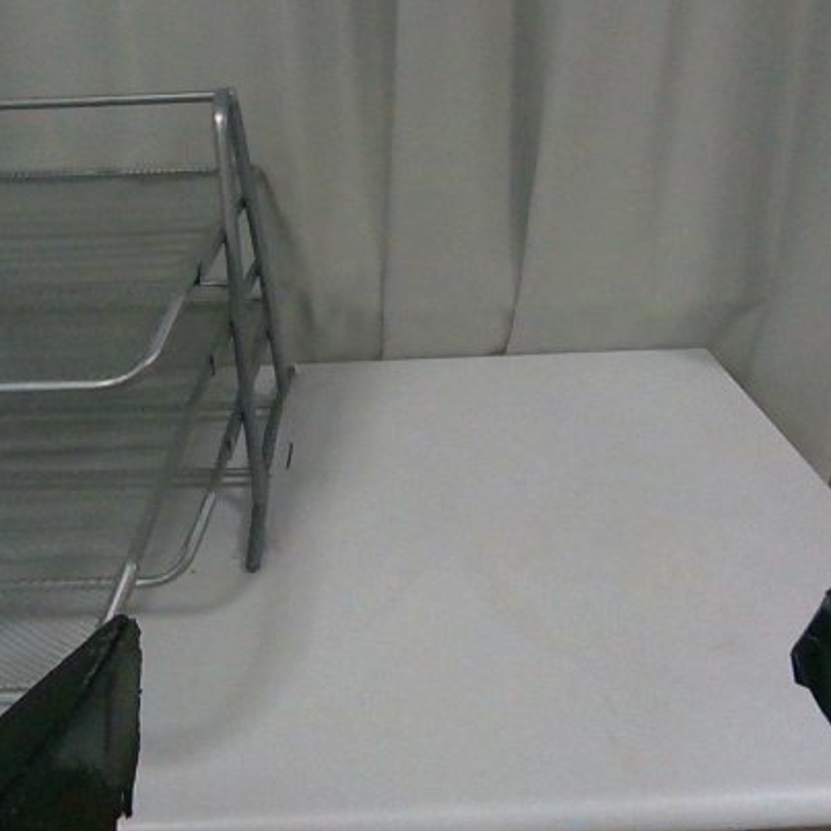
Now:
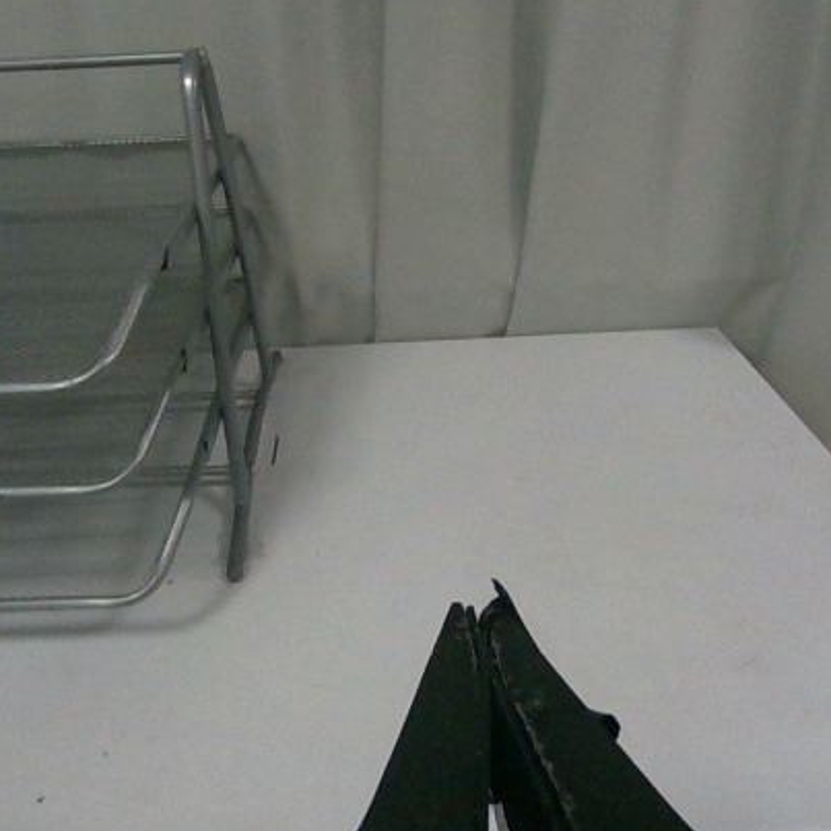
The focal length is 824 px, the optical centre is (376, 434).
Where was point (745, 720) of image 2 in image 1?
[720, 694]
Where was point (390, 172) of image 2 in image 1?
[399, 200]
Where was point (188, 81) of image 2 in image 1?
[219, 117]
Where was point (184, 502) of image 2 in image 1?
[210, 494]
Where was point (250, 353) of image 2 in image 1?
[267, 368]
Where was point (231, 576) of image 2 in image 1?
[250, 566]
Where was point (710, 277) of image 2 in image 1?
[697, 299]
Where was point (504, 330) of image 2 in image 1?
[504, 349]
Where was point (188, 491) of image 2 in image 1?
[212, 487]
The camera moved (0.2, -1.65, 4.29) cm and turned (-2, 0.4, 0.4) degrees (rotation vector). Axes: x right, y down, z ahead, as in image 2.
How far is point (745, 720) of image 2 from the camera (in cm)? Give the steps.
Match in image 1: (720, 694)
Lens distortion: small
Without the rotation = (720, 694) rotated by (2, -0.4, -0.4) degrees = (711, 660)
Shift in y = 660 - 720 = -60 px
Pixels from centre = 660 - 434 = 226 px
Depth = (focal length * move down - pixels from centre * move ahead) / shift = (824 * (-1.65) - 226 * 4.29) / (-60) = (-1359.6 - 969.54) / (-60) = -2329.14 / (-60) = 38.8 cm
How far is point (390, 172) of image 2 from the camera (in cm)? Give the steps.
Match in image 1: (399, 200)
Lens distortion: small
Without the rotation = (399, 200) rotated by (2, -0.4, -0.4) degrees = (392, 168)
Shift in y = 168 - 172 = -4 px, too small to triangulate
Estimated depth ~ 61.3 cm
